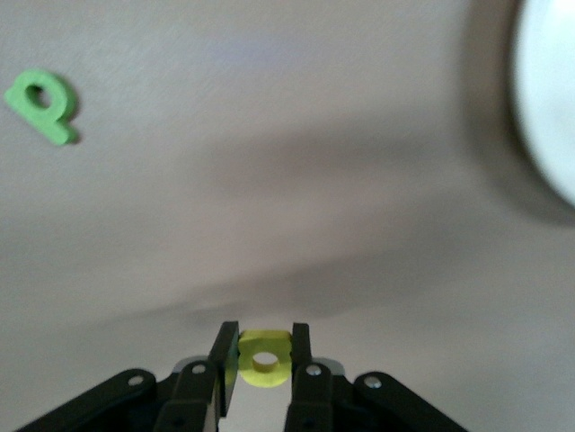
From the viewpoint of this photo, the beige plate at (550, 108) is 18.2 cm away.
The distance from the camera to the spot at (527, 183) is 20.4 cm.
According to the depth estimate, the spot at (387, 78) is 18.2 cm from the camera.
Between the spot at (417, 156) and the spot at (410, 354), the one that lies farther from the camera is the spot at (410, 354).
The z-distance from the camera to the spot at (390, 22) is 17.4 cm.
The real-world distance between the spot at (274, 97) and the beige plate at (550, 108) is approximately 14.6 cm.
